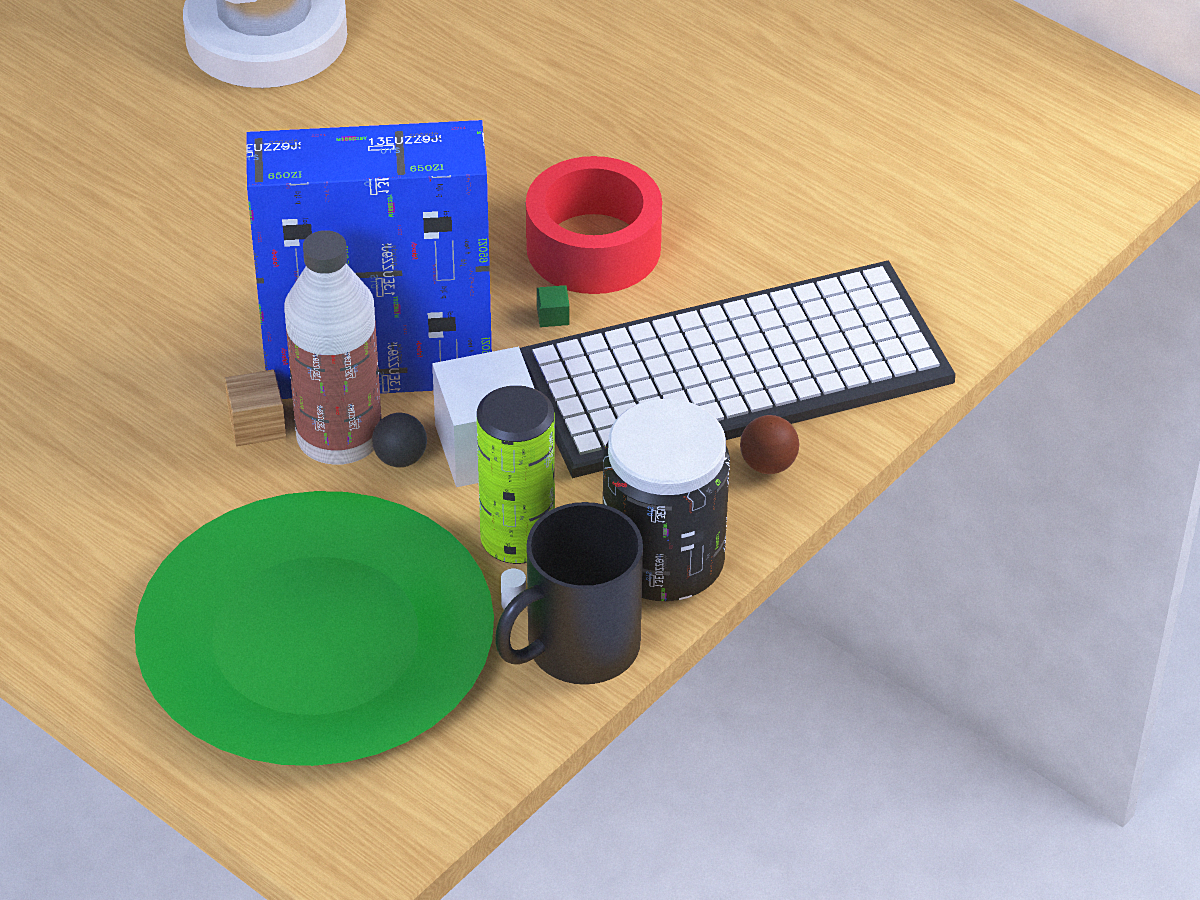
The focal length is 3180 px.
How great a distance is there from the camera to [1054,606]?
10.248 ft

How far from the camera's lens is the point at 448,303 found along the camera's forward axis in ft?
7.54

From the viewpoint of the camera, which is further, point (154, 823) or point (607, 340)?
point (154, 823)

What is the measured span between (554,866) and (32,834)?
0.54 meters

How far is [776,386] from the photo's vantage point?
7.705ft

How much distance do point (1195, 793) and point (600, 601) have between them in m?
1.35

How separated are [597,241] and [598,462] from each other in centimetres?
19.9

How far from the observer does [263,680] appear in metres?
2.17

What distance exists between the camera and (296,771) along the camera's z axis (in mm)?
2120

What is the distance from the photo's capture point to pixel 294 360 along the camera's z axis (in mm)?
2252

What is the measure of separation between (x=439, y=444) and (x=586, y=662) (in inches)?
9.88

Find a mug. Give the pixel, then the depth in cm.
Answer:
(579, 615), 211.9 cm

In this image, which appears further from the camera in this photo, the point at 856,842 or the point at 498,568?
the point at 856,842

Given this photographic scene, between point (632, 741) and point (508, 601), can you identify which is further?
point (632, 741)

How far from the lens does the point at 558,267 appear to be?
95.48 inches

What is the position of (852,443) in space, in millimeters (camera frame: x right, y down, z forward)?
(185, -5, 2329)

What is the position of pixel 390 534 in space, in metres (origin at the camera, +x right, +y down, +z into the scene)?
(-0.148, 0.060, 2.250)

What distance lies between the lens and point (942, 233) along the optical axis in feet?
8.15
